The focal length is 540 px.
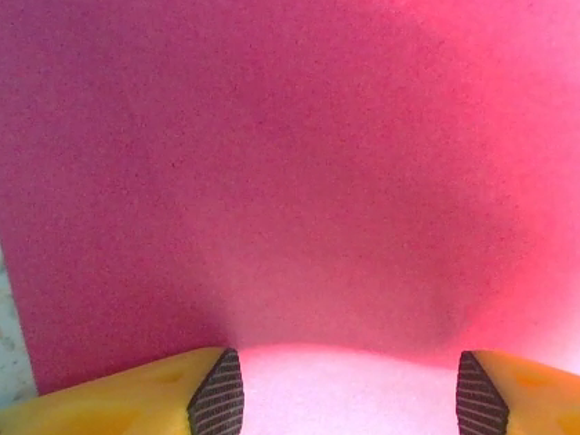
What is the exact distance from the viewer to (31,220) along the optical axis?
0.074 m

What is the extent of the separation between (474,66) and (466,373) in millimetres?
51

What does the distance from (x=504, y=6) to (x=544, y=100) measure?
0.020 m

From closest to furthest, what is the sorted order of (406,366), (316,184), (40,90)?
(40,90)
(316,184)
(406,366)

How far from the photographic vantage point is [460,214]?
3.97 inches

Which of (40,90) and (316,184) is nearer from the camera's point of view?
(40,90)

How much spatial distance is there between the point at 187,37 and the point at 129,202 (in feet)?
0.082

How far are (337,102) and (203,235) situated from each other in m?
0.030

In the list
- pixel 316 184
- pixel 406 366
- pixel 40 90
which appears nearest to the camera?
pixel 40 90

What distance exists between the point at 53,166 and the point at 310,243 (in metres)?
0.042

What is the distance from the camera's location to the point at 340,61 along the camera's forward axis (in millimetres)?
82

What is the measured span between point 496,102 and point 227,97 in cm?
4.7

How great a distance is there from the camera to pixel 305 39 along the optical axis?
3.13 inches

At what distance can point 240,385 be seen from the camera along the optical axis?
0.097 meters

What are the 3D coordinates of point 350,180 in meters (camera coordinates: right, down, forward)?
(0.010, -0.006, 0.092)

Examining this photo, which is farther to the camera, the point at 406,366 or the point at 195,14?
the point at 406,366

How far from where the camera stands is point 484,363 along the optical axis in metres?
0.080

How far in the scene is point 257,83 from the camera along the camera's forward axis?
81 millimetres

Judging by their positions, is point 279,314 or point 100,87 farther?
point 279,314

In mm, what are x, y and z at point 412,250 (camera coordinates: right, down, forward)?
(23, 6, 102)

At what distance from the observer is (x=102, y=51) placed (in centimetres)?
7.2

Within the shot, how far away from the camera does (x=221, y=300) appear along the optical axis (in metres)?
0.092

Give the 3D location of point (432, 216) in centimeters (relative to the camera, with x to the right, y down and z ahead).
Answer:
(2.7, 0.0, 10.0)
